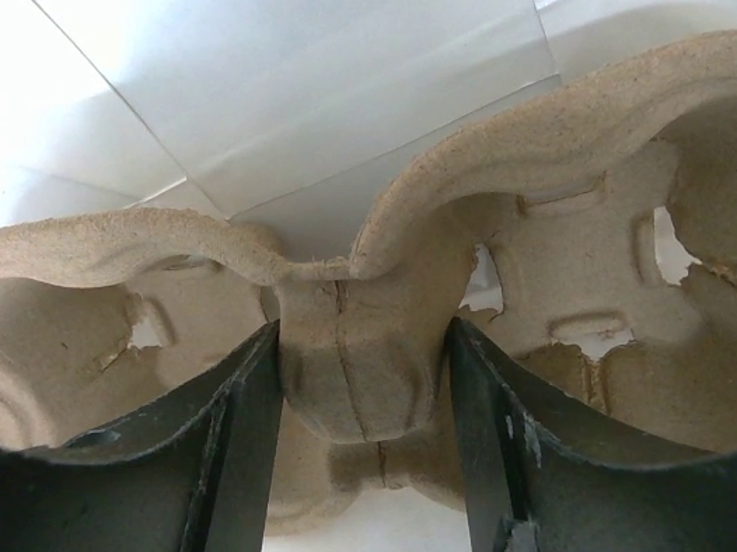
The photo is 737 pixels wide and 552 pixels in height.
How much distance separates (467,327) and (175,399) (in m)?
0.068

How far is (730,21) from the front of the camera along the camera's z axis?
0.113 m

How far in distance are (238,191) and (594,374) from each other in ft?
0.352

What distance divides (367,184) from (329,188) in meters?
0.010

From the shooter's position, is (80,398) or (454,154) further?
(80,398)

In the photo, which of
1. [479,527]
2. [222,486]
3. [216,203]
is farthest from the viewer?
[216,203]

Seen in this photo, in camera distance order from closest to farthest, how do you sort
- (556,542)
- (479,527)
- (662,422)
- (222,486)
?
(556,542)
(222,486)
(479,527)
(662,422)

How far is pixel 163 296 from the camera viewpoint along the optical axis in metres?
0.168

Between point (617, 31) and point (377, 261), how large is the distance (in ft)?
0.236

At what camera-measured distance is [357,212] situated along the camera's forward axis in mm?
155

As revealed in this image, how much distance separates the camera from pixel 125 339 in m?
0.169

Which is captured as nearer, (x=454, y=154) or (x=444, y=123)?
(x=454, y=154)

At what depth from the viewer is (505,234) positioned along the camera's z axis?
13.9 cm

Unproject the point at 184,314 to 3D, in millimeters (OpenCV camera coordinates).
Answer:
(-57, 12, 171)

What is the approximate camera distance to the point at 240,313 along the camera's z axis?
17.0cm

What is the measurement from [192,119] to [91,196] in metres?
0.044

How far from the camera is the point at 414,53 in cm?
12.2

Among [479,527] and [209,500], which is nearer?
[209,500]

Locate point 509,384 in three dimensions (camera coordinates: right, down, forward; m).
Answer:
(0.024, 0.019, 0.095)

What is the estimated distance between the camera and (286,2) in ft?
0.380

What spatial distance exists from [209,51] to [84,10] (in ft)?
0.092

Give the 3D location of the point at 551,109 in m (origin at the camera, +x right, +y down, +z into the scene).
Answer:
(0.030, -0.027, 0.089)

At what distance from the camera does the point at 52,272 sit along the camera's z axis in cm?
12.6
